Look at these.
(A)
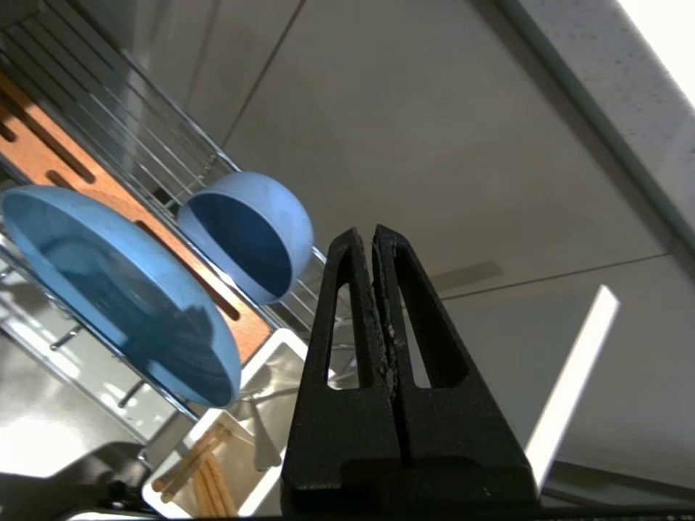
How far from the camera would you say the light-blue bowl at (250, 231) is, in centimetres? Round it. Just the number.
40
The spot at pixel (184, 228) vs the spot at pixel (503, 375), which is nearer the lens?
spot at pixel (503, 375)
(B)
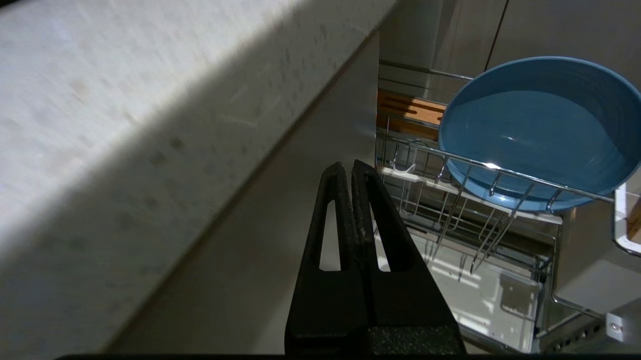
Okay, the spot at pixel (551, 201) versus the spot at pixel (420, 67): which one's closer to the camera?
spot at pixel (551, 201)
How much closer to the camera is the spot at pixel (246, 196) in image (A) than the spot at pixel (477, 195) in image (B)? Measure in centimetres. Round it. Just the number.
7
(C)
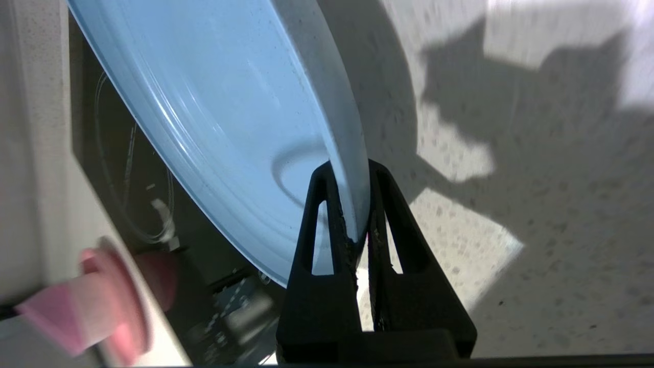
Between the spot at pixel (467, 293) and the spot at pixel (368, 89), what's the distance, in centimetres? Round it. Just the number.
12
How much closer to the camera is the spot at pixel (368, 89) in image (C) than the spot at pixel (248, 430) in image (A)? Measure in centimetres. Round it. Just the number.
21
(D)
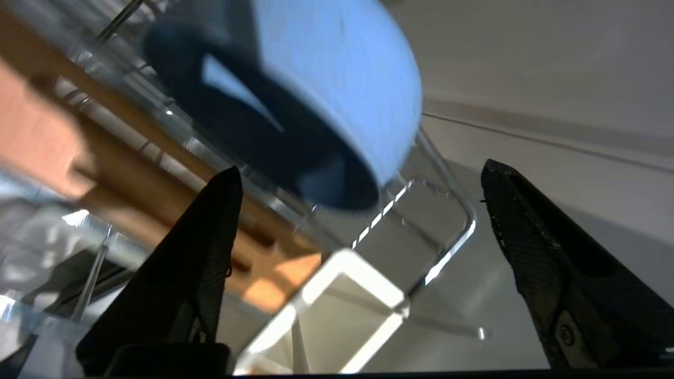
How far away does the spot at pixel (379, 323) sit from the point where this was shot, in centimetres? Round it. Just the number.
21
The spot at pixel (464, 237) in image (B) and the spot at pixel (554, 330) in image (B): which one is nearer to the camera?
spot at pixel (554, 330) in image (B)
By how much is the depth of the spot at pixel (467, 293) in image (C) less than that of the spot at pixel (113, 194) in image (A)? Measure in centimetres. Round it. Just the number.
18
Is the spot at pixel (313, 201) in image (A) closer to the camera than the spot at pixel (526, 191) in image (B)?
No.
